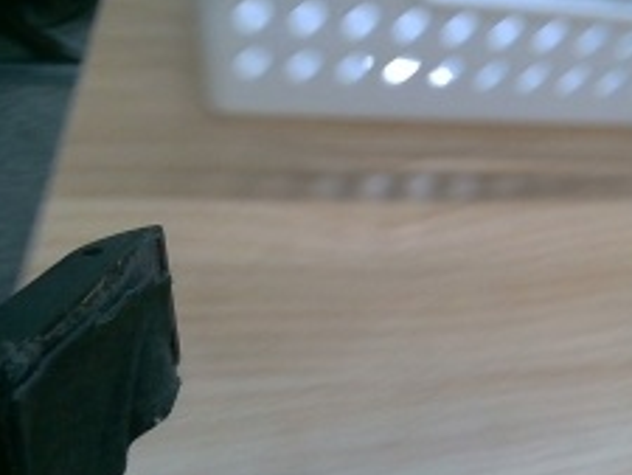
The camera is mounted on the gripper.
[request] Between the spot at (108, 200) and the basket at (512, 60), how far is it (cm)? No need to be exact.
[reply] 13
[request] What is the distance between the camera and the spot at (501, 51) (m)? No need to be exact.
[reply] 0.19
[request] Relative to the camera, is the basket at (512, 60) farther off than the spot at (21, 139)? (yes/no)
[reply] No.
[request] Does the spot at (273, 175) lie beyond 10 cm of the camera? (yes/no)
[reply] Yes.
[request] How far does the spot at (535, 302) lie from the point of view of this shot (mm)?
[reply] 163
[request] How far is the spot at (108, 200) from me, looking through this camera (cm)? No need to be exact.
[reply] 18
